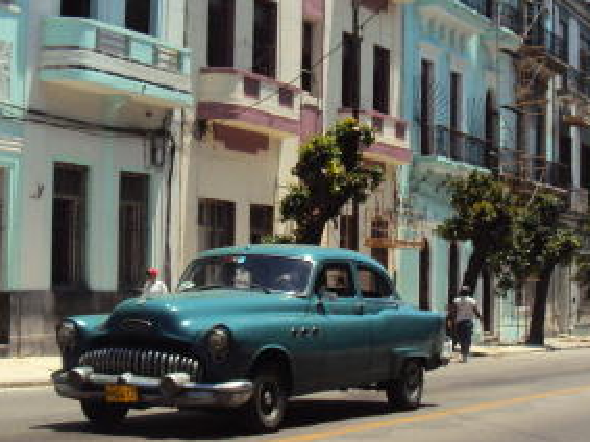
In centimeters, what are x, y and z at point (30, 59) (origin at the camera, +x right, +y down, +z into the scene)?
(-487, -298, 2308)

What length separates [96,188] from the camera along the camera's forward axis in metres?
24.9

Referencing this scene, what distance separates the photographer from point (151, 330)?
11.1 m

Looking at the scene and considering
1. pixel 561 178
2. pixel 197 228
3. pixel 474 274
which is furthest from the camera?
pixel 561 178

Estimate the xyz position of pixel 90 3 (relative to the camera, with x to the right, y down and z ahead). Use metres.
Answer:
(-4.01, -4.28, 24.58)

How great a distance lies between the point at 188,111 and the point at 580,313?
31759 mm

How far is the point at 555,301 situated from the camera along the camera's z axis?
5177 centimetres

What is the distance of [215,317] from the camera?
11.2 m

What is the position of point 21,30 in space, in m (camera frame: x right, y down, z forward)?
(-4.98, -3.48, 22.88)

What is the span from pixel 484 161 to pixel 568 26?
1362cm

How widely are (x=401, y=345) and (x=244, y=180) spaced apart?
51.5ft

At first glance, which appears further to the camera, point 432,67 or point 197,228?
point 432,67

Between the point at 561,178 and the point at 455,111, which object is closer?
the point at 455,111

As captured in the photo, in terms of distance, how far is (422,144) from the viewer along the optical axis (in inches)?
1518

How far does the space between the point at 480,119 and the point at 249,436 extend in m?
33.0

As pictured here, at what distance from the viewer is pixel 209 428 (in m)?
12.0

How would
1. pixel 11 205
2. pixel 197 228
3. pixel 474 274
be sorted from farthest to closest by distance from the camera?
pixel 474 274 → pixel 197 228 → pixel 11 205

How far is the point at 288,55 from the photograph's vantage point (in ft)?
102

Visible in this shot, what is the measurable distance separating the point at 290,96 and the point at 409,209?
27.9 feet

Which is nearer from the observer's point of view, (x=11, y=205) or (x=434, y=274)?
(x=11, y=205)

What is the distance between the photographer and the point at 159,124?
26.4m

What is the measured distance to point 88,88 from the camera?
23914 mm

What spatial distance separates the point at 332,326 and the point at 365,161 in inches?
859
